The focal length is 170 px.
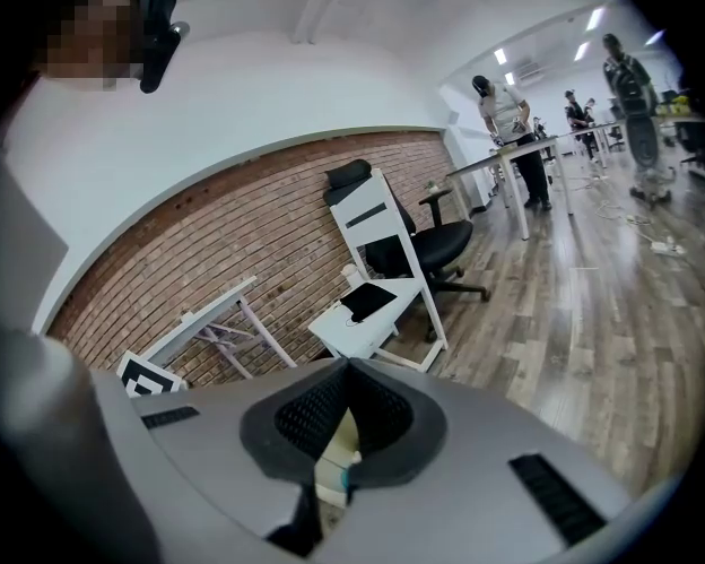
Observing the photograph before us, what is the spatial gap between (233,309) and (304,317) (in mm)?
431

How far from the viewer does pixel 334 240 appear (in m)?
1.155

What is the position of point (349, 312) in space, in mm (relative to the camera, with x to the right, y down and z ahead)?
(-11, 121, 666)

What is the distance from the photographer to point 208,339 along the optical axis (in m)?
0.610

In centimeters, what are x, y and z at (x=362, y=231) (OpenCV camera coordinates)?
(4.2, -22.4, 72.9)

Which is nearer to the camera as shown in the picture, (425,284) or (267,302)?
(425,284)

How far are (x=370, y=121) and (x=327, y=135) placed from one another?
18.34 inches

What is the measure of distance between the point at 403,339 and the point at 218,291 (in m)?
1.098

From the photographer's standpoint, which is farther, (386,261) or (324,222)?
(324,222)

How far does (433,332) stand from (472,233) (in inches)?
61.59

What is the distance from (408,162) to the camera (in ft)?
4.998

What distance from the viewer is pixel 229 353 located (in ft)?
2.421

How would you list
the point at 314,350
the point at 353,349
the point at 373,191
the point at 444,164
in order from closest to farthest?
1. the point at 353,349
2. the point at 373,191
3. the point at 314,350
4. the point at 444,164

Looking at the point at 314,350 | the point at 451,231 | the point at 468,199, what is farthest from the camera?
the point at 468,199

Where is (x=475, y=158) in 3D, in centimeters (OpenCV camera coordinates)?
(203.4, -202.5, 206.3)

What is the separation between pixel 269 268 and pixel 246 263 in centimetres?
13.4

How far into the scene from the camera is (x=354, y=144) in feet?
3.954

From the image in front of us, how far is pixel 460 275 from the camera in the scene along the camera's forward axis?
117.4cm

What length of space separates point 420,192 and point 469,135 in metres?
2.336

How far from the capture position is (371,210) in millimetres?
682

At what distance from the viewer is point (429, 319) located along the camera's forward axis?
2.831 feet

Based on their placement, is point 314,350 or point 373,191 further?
point 314,350

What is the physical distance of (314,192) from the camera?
1.074 meters
